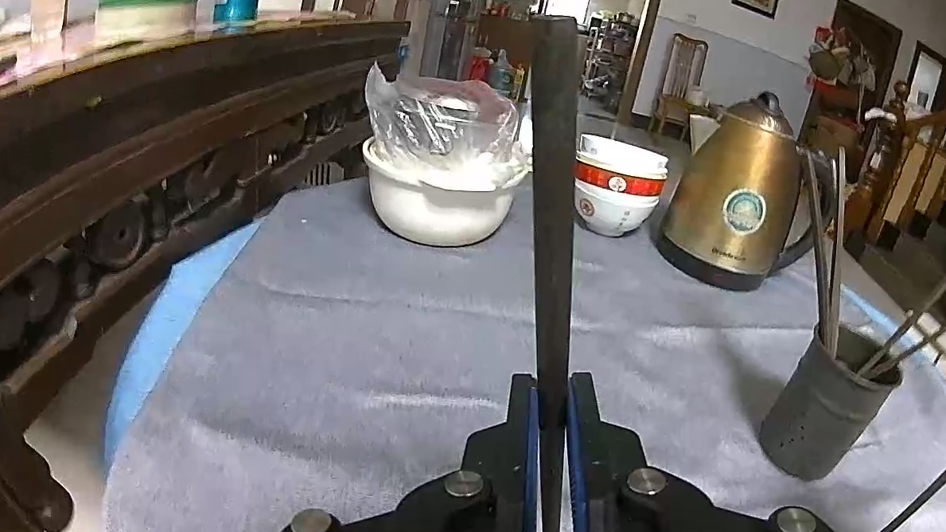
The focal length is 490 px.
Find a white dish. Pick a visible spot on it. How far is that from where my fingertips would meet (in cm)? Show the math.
Where the fingertips would meet: at (541, 388), depth ≈ 13.1 cm
White dish: at (431, 216), depth ≈ 47.4 cm
Forward = object depth - fingertip depth = 47.4 - 13.1 = 34.3 cm
Right of the fingertips ≈ -10.9 cm
Down from the fingertips ≈ -7.9 cm
Total distance = sqrt(forward^2 + right^2 + down^2) = sqrt(34.3^2 + (-10.9)^2 + (-7.9)^2) = 36.8 cm
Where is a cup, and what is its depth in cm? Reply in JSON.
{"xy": [824, 406], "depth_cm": 28.6}
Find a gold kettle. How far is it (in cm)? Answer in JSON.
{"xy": [727, 223], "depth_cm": 53.1}
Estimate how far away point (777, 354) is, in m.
0.456
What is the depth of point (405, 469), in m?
0.262
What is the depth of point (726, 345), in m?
0.454
